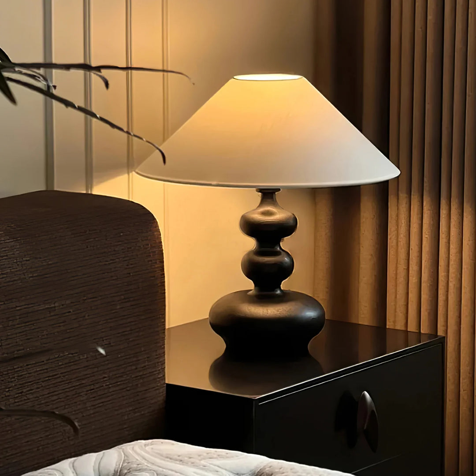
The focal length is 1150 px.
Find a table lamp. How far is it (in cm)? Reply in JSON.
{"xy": [267, 162], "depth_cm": 189.6}
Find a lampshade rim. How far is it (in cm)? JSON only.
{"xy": [273, 185], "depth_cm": 187.0}
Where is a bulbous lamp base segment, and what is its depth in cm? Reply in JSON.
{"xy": [267, 301], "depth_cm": 201.8}
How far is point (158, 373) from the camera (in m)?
1.86
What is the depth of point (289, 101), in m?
1.96
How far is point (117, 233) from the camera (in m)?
1.80
